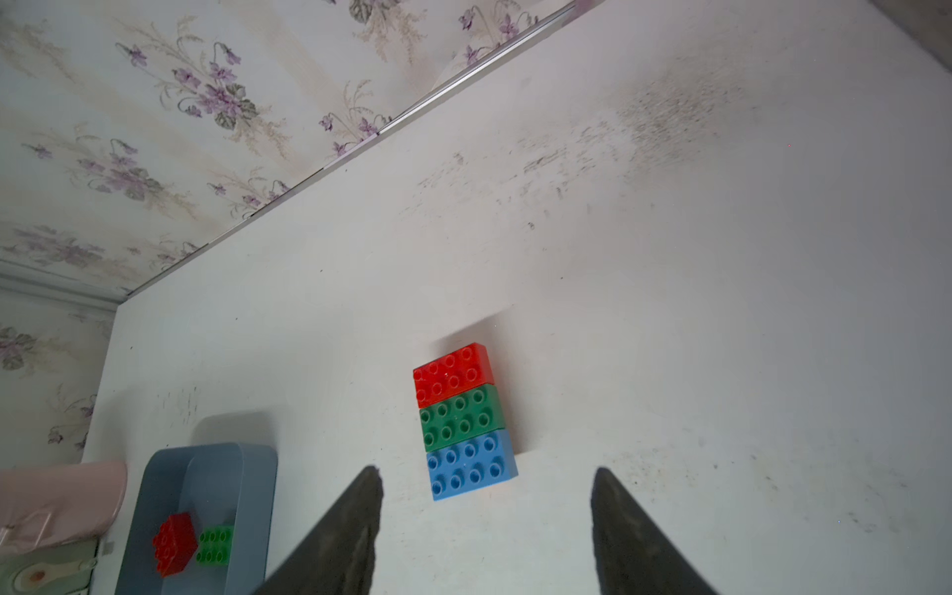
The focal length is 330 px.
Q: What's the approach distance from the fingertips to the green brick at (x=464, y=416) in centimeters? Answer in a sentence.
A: For the fingertips to be even with the green brick at (x=464, y=416), the arm must advance 13 centimetres.
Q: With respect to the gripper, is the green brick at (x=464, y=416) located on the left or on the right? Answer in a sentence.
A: To line up with the green brick at (x=464, y=416), the gripper must shift left.
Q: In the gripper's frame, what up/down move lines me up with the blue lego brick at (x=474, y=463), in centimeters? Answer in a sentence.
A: The gripper's vertical error to the blue lego brick at (x=474, y=463), expressed in its own frame, is 12 centimetres down.
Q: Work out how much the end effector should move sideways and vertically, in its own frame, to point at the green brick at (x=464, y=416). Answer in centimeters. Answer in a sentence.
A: The in-plane displacement from the gripper axis to the green brick at (x=464, y=416) amounts to 1 centimetre left and 10 centimetres down.
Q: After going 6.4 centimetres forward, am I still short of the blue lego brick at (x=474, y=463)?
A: Yes.
